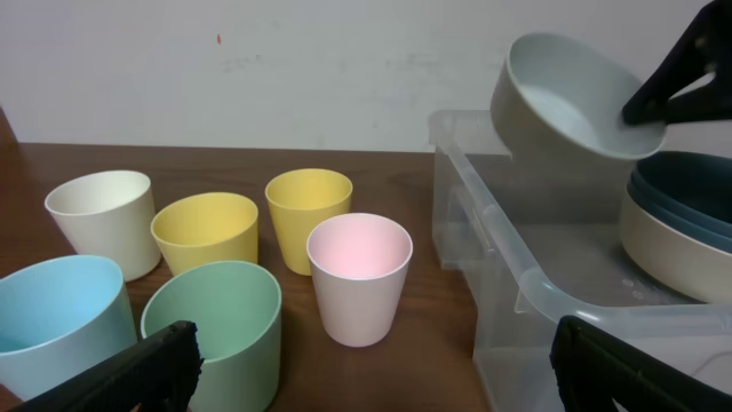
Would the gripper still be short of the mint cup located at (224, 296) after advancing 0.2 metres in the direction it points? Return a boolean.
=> False
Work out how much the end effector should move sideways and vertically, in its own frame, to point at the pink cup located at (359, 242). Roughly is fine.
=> Left: 0.01 metres, down: 0.09 metres
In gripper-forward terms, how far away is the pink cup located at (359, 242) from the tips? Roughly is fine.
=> Approx. 0.19 metres
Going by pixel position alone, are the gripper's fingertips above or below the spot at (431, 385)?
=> Above
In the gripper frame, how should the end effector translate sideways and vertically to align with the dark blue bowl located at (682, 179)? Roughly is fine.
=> Right: 0.32 metres, down: 0.07 metres
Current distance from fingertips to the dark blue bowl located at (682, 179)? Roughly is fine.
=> Approx. 0.42 metres
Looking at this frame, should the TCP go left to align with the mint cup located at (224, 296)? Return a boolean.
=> True
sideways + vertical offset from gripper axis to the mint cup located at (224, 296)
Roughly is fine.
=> Left: 0.10 metres, down: 0.09 metres
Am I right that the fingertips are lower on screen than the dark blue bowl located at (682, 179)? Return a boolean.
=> True
